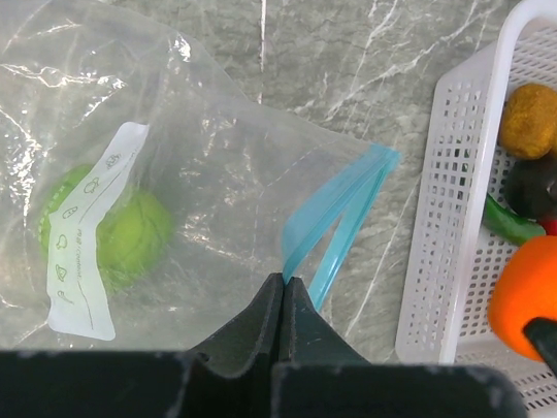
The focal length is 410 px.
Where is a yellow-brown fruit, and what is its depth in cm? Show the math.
Pixel: (530, 116)
Edges: (521, 158), (539, 85)
Size in pixels = √((539 - 521)² + (158 - 85)²) = 75 px
Actual size ≈ 6.7 cm
Depth = focal length × actual size / size in pixels = 410 × 6.7 / 75 = 36.6 cm
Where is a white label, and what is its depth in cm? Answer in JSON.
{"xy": [79, 312], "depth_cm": 21.6}
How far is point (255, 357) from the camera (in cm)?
7.5
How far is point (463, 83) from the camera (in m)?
0.310
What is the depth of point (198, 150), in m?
0.293
